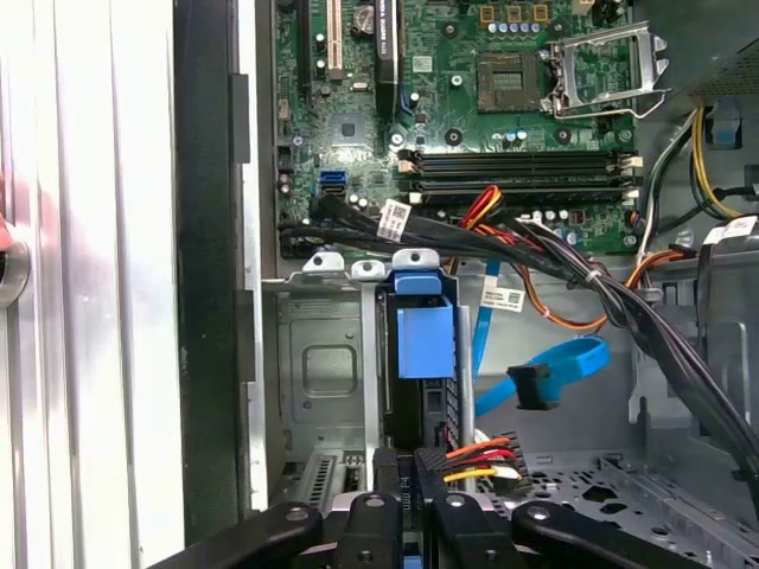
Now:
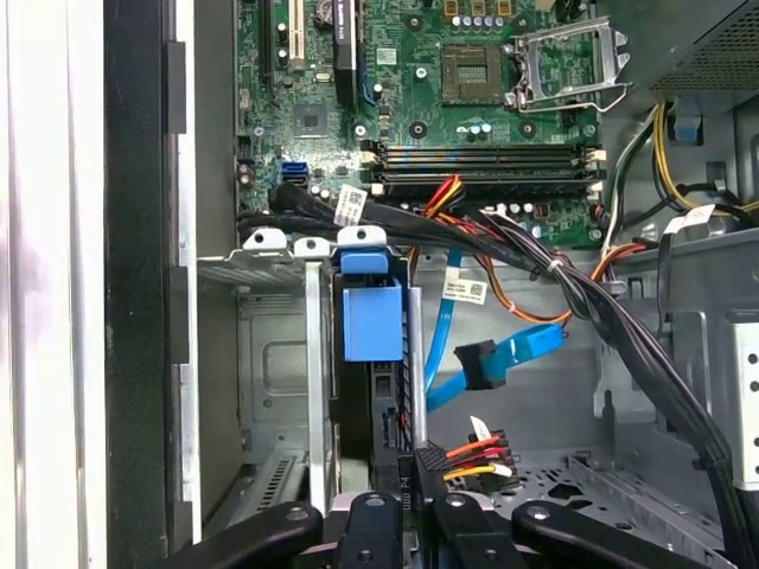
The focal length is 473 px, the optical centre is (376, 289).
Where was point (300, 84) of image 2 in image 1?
[337, 93]
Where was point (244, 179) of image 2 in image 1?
[285, 189]
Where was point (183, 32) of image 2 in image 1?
[245, 64]
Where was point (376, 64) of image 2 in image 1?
[412, 72]
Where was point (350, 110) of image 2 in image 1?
[387, 119]
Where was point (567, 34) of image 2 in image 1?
[604, 40]
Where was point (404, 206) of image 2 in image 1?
[442, 215]
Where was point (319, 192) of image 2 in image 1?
[357, 201]
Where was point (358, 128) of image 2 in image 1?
[395, 137]
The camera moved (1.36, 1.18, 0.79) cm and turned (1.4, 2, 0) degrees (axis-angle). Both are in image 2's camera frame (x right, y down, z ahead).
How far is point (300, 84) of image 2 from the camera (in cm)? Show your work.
Match in image 1: (337, 93)
Lens distortion: small
Without the rotation = (337, 93) rotated by (-1.4, -2, 0) degrees = (321, 106)
Shift in y = 106 - 84 = 22 px
Pixels from centre = 106 - 289 = -183 px
Depth = (focal length * move down - pixels from centre * move ahead) / shift = (473 * 1.18 - (-183) * 0.79) / 22 = (558.14 - (-144.57)) / 22 = 702.71 / 22 = 31.9 cm
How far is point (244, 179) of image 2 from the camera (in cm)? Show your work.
Match in image 1: (285, 189)
Lens distortion: small
Without the rotation = (285, 189) rotated by (-1.4, -2, 0) degrees = (268, 200)
Shift in x = 268 - 244 = 24 px
Pixels from centre = 268 - 376 = -108 px
Depth = (focal length * move right - pixels from centre * move ahead) / shift = (473 * 1.36 - (-108) * 0.79) / 24 = (643.28 - (-85.32)) / 24 = 728.6 / 24 = 30.4 cm
